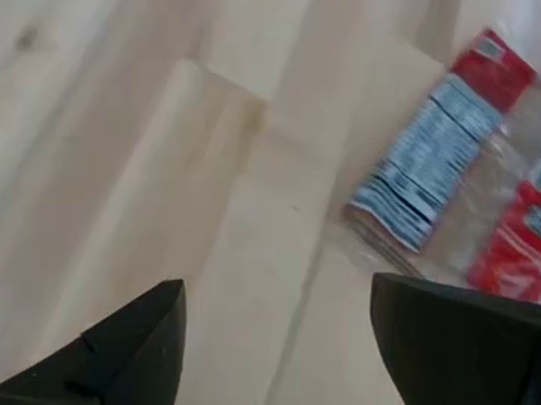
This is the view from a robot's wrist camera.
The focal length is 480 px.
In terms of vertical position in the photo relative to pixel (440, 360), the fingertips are further up.
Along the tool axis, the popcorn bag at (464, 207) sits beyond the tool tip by 12 cm.
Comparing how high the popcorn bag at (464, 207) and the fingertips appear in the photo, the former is higher.
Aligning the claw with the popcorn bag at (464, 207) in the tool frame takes 10 cm right and 2 cm down.
